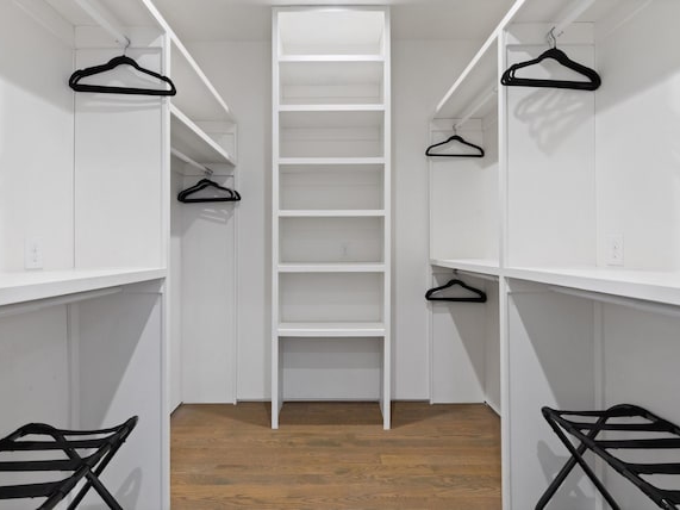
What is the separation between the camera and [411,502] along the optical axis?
1.75 metres

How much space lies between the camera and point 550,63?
163 centimetres

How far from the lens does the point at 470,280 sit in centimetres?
292

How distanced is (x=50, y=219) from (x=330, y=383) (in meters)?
1.96

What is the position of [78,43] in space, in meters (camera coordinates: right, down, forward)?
(-0.95, -0.77, 1.56)

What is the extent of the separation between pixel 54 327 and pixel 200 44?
2173 millimetres

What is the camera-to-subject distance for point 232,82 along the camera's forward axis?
2892 millimetres

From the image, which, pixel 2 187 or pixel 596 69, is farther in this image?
pixel 596 69

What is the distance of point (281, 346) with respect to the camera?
9.31ft

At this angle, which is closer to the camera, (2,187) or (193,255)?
(2,187)

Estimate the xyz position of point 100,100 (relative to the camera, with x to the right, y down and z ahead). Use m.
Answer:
(-0.87, -0.56, 1.56)

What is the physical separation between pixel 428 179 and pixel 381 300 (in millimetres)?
879

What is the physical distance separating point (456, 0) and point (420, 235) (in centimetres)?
137

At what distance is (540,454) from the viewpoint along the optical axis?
1599mm

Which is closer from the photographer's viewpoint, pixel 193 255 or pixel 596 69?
pixel 596 69

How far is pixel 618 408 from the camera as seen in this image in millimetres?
1429

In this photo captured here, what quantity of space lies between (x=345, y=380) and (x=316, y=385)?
0.20 m

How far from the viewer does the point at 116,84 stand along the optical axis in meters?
1.56

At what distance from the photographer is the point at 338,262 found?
9.41ft

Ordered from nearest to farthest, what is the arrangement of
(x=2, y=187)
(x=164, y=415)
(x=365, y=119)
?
(x=2, y=187) → (x=164, y=415) → (x=365, y=119)

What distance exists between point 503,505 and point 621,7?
5.97 ft

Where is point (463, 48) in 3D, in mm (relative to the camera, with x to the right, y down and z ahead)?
(816, -1365, 2909)

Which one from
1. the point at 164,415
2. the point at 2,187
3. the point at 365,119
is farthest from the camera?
the point at 365,119
